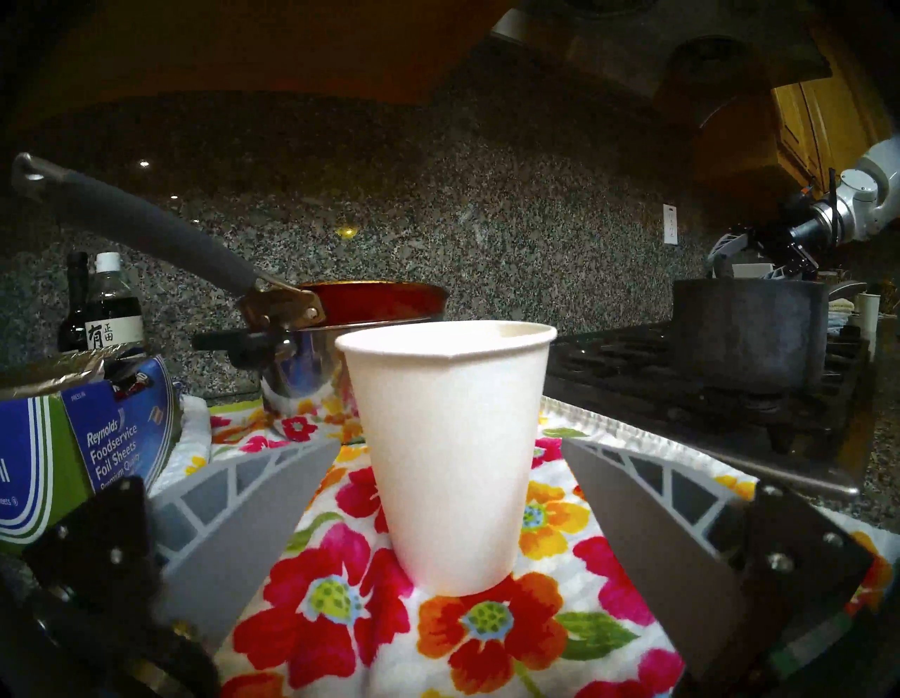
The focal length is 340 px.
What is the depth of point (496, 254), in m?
0.656
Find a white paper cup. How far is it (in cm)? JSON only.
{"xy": [448, 458], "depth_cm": 11.4}
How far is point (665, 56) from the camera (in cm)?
62.0
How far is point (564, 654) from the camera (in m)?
0.100
